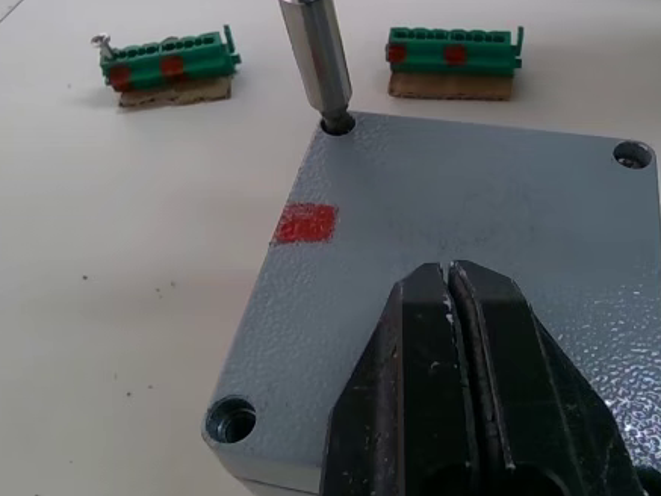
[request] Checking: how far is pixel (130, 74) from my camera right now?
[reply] Approximately 0.22 metres.
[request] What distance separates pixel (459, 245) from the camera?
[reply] 0.11 metres from the camera.
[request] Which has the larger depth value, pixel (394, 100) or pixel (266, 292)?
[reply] Probably pixel (394, 100).
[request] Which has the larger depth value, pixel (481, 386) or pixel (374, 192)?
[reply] Pixel (374, 192), by depth.
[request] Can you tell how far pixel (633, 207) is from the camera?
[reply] It's 0.11 metres away.
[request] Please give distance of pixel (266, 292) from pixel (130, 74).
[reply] Somewhere around 0.15 metres.
